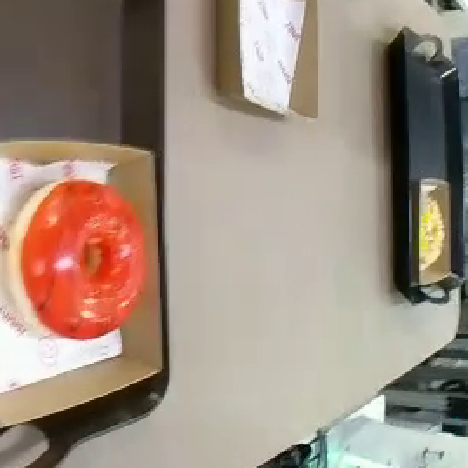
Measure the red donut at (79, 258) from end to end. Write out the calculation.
Physical size ≈ 9.1 cm
Edge pixels: (83, 180), (83, 340)
Size in pixels = 340 − 180 = 160 px
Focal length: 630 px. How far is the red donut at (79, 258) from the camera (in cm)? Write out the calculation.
Depth = focal length × physical size / size in pixels = 630 × 9.1 / 160 = 35.8 cm
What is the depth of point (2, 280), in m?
0.311
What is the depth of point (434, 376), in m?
2.736
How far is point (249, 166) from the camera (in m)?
0.544
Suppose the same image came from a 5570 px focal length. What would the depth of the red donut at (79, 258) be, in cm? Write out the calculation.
Depth = focal length × physical size / size in pixels = 5570 × 9.1 / 160 = 316.8 cm
